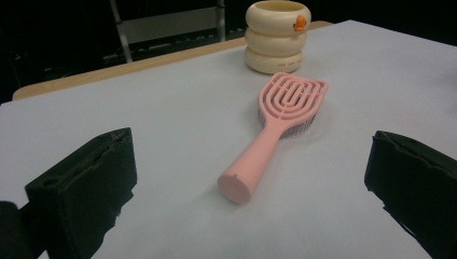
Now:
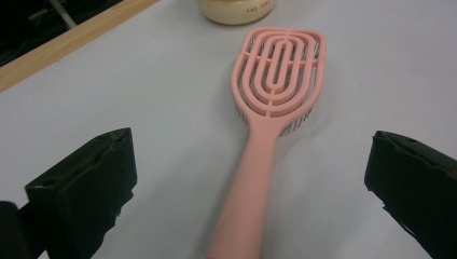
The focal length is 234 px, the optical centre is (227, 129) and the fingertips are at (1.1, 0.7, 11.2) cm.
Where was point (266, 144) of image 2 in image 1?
[274, 132]
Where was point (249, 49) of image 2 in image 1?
[274, 81]
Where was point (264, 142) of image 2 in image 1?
[273, 131]
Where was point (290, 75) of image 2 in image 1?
[299, 99]
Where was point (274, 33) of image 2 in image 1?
[294, 78]
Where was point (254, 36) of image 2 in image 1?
[279, 76]
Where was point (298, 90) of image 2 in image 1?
[303, 107]
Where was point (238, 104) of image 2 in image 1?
[261, 108]
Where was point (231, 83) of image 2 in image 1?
[258, 98]
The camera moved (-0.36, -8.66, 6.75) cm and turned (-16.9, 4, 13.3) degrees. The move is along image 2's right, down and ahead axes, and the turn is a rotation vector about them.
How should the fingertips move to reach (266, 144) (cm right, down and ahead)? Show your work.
Match in image 1: (274, 132)
Lens distortion: small
With the camera's turn undone = (274, 132) rotated by (16.9, -4, -13.3) degrees = (250, 53)
Parallax in y = 53 - 144 = -91 px
Pixels from centre = 53 - 129 = -76 px
Depth = (focal length * move down - pixels from centre * move ahead) / parallax = (234 * (-8.66) - (-76) * 6.75) / (-91) = (-2026.44 - (-513)) / (-91) = -1513.44 / (-91) = 16.6 cm
Right of the camera = (x - centre x) * depth / focal length = (266 - 227) * 16.6 / 234 = 2.8 cm
Down from the camera = (y - centre y) * depth / focal length = (144 - 129) * 16.6 / 234 = 1.1 cm
From the fingertips = (right, down, depth) - fingertips = (2.8, 1.1, 16.6) - (1.1, 0.7, 11.2) = (1.7, 0.4, 5.4) cm
Between the fingers? no
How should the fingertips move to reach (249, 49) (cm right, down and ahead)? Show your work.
Match in image 1: (274, 81)
Lens distortion: small
With the camera's turn undone = (274, 81) rotated by (16.9, -4, -13.3) degrees = (240, -6)
Parallax in y = -6 - 49 = -55 px
Pixels from centre = -6 - 129 = -135 px
Depth = (focal length * move down - pixels from centre * move ahead) / parallax = (234 * (-8.66) - (-135) * 6.75) / (-55) = (-2026.44 - (-911.25)) / (-55) = -1115.19 / (-55) = 20.3 cm
Right of the camera = (x - centre x) * depth / focal length = (249 - 227) * 20.3 / 234 = 1.9 cm
Down from the camera = (y - centre y) * depth / focal length = (49 - 129) * 20.3 / 234 = -6.9 cm
From the fingertips = (right, down, depth) - fingertips = (1.9, -6.9, 20.3) - (1.1, 0.7, 11.2) = (0.8, -7.6, 9.1) cm
Between the fingers? no
